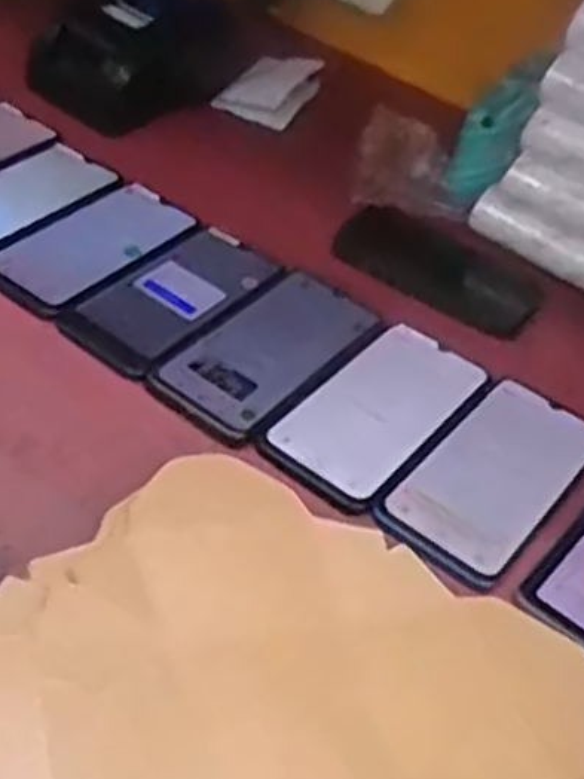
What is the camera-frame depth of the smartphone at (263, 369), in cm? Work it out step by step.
Edges: (187, 415), (337, 291)
Real size across the view ≈ 12.7 cm
Size in pixels = √((337 − 187)² + (415 − 291)²) = 195 px
Focal length ≈ 1040 px
Distance from the camera = focal length × real size / size in pixels = 1040 × 12.7 / 195 = 67.7 cm
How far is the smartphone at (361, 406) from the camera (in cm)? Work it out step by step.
Edges: (437, 342), (304, 481)
Real size across the view ≈ 12.1 cm
Size in pixels = √((437 − 304)² + (481 − 342)²) = 192 px
Distance from the camera = focal length × real size / size in pixels = 1040 × 12.1 / 192 = 65.5 cm
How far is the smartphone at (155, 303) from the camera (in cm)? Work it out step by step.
Edges: (89, 352), (237, 240)
Real size across the view ≈ 12.7 cm
Size in pixels = √((237 − 89)² + (352 − 240)²) = 186 px
Distance from the camera = focal length × real size / size in pixels = 1040 × 12.7 / 186 = 71.0 cm
